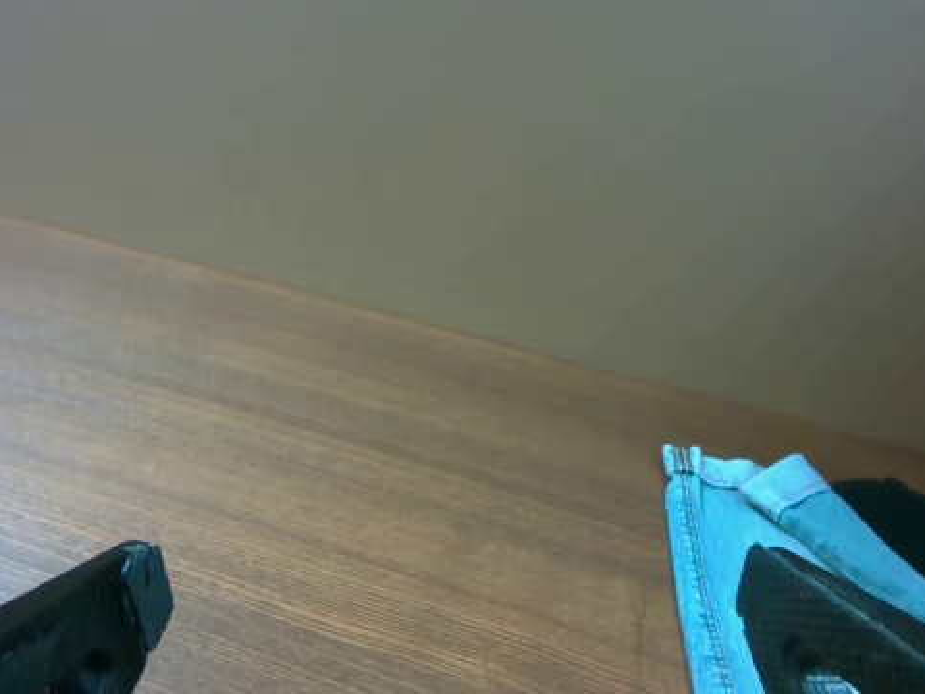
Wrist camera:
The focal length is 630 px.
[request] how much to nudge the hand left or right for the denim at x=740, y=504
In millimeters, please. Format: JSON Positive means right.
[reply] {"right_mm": 205}
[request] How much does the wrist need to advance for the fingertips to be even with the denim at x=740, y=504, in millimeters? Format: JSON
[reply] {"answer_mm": 293}
